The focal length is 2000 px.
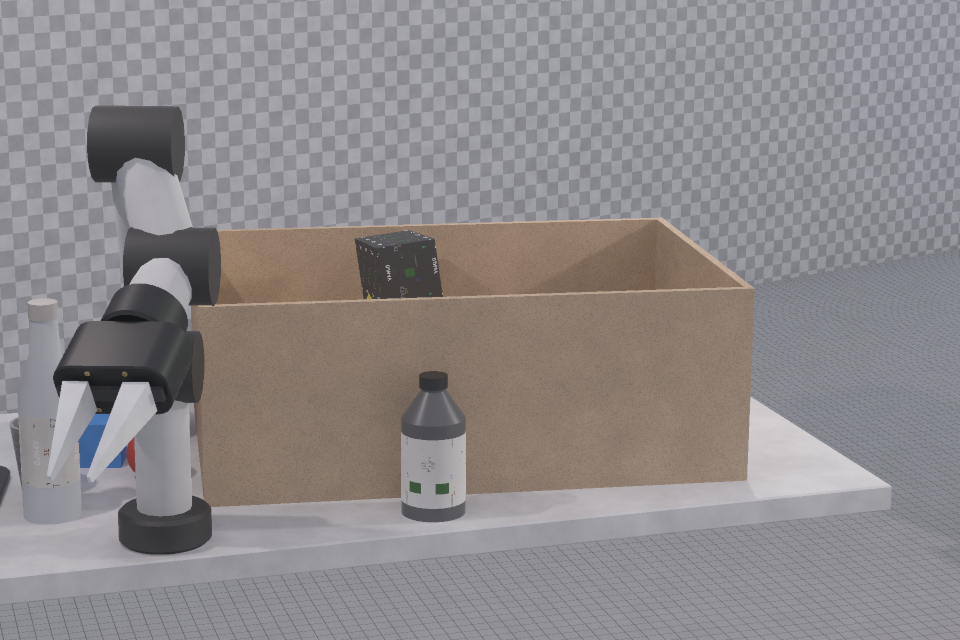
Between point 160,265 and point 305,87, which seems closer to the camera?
point 160,265

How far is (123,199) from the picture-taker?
1.850m

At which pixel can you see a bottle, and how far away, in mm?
[40,425], 2057 mm

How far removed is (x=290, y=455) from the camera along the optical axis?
7.020 feet

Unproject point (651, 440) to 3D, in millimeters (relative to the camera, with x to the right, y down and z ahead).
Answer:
(189, 133, 2204)

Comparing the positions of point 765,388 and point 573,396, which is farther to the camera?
point 765,388

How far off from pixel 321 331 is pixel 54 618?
1.910m

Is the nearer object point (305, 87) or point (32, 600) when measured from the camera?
point (32, 600)

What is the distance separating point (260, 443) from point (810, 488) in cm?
60.5

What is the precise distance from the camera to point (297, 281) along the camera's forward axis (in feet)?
8.186

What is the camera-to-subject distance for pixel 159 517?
200.4cm

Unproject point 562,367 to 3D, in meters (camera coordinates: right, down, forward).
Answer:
(0.089, 0.051, 2.166)

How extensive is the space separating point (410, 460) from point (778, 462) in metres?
0.465

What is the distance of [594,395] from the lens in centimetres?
218.0

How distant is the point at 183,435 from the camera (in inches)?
78.80

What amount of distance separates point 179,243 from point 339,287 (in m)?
0.699

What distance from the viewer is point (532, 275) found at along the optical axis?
2.544 metres

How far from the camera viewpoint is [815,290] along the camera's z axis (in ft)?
21.352
